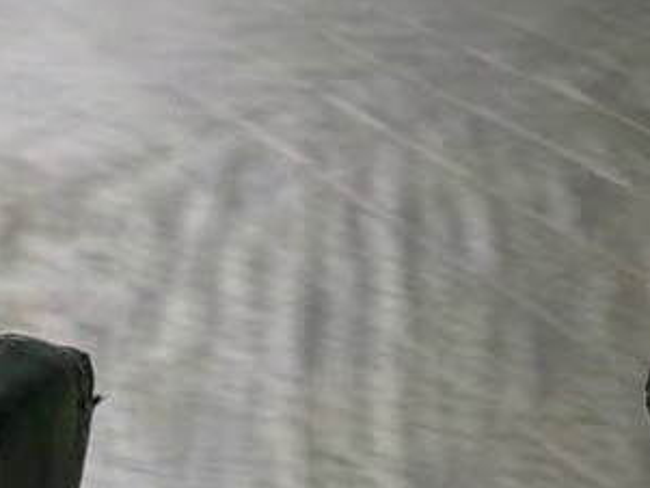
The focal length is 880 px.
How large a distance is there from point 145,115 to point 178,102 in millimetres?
34

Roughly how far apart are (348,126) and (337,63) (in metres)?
0.112

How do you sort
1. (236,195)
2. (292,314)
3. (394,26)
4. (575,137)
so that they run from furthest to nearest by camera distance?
(394,26) → (575,137) → (236,195) → (292,314)

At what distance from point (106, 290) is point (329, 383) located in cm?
17.6

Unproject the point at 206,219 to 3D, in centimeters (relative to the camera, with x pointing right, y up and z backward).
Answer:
(-9.2, 1.8, -68.2)

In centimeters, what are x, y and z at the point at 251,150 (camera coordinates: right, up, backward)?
(-6.2, 7.8, -75.6)

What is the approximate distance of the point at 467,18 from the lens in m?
0.956

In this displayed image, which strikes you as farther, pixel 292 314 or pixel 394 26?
pixel 394 26

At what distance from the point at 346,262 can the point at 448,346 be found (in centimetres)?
10.5

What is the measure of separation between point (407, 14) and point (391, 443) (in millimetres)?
568

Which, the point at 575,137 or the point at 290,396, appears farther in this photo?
the point at 575,137

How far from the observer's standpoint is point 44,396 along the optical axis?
0.085m

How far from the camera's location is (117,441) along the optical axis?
0.516m

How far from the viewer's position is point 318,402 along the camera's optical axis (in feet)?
1.793

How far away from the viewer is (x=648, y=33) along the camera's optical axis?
94.8 centimetres

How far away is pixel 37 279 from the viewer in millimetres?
624

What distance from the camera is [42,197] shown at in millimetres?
696

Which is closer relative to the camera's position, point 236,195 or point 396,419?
point 396,419

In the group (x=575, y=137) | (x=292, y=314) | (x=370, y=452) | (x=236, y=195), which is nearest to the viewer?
(x=370, y=452)

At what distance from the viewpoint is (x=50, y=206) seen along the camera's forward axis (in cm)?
68.7

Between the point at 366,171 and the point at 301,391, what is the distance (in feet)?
0.807

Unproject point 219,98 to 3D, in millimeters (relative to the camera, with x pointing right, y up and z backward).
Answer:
(-97, 132, -817)

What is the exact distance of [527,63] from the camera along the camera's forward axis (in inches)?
35.05
